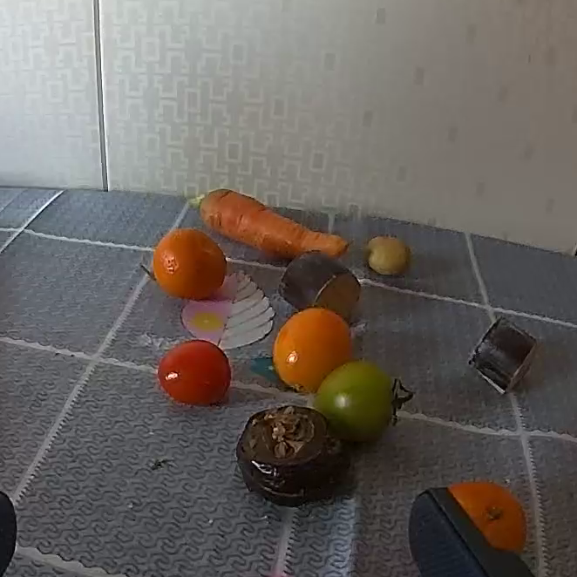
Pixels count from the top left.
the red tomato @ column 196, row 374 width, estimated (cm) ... 3.2
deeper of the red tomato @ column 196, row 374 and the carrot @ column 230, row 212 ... carrot
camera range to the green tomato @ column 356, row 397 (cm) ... 21.0
